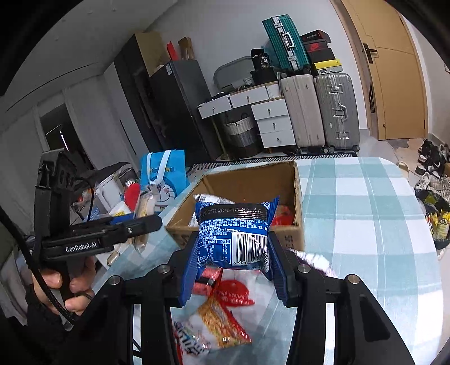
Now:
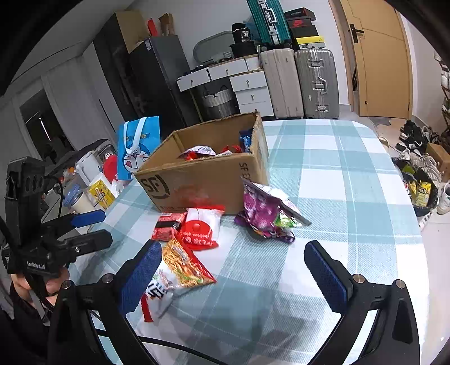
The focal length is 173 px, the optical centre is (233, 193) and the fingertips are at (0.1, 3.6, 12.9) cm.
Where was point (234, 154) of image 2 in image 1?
[280, 227]
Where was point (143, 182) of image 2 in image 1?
[175, 236]
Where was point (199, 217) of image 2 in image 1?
[235, 276]
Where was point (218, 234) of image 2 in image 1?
[254, 292]
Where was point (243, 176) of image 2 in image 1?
[286, 246]
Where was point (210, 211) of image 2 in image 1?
[246, 271]
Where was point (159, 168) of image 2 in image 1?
[193, 228]
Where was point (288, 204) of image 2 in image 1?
[330, 273]
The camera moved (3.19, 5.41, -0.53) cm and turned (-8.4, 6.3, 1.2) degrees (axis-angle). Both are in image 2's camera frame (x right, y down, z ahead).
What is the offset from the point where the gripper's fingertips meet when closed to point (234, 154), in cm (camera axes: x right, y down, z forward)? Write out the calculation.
Same point in image 1: (280, 227)
Lens distortion: small
Corrected for the turn = (280, 227) rotated by (8.4, -6.3, -1.2) degrees = (260, 200)
Disparity in y = 200 - 154 = 46 px
Pixels from centre = 200 - 193 = 7 px
Depth = (focal length * move down - pixels from centre * move ahead) / disparity = (173 * 5.41 - 7 * (-0.53)) / 46 = (935.93 - (-3.71)) / 46 = 939.64 / 46 = 20.4 cm
Right of the camera = (x - centre x) * depth / focal length = (234 - 233) * 20.4 / 173 = 0.1 cm
Down from the camera = (y - centre y) * depth / focal length = (154 - 193) * 20.4 / 173 = -4.6 cm
Offset = (right, down, depth) - fingertips = (0.1, -4.6, 20.4) - (0.1, 3.6, 12.9) = (0.0, -8.2, 7.5) cm
Would the fingertips close on that exact spot? no
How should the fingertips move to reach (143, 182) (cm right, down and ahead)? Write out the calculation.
Same point in image 1: (175, 236)
Lens distortion: too large to triangulate
Depth by eye ~ 28.3 cm
Right of the camera ~ -16.4 cm
Down from the camera ~ -2.0 cm
Offset = (right, down, depth) - fingertips = (-16.4, -2.0, 28.3) - (0.1, 3.6, 12.9) = (-16.5, -5.6, 15.4) cm
Would the fingertips close on that exact spot? no
